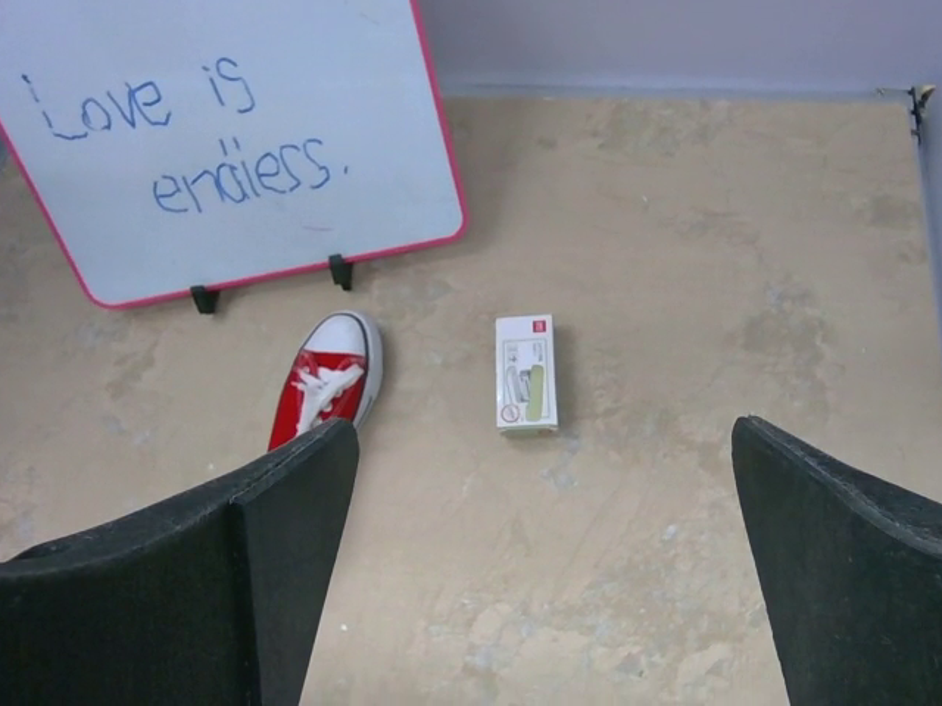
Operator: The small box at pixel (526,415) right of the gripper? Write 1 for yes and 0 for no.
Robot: 0
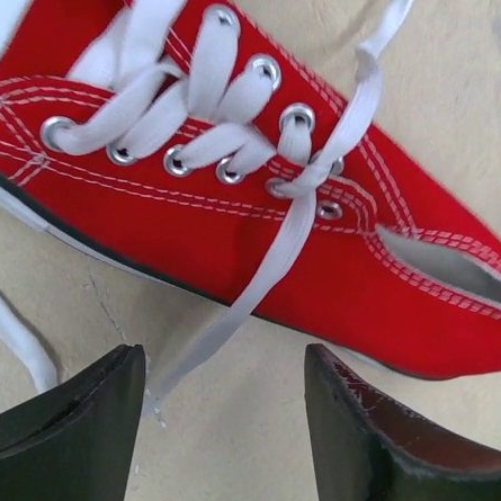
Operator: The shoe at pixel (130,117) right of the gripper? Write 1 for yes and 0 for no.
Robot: 0
